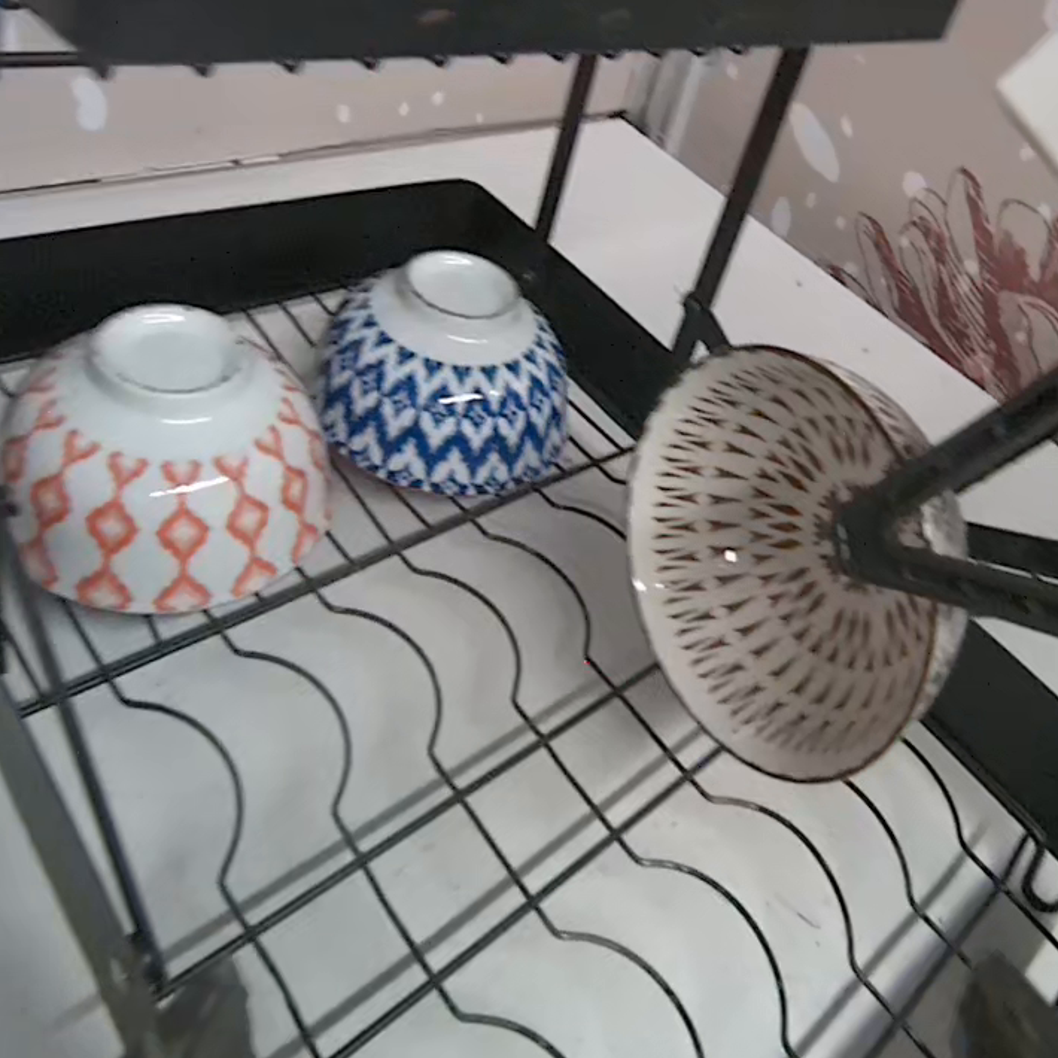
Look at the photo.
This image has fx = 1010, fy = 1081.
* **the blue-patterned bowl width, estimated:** 9.5 cm
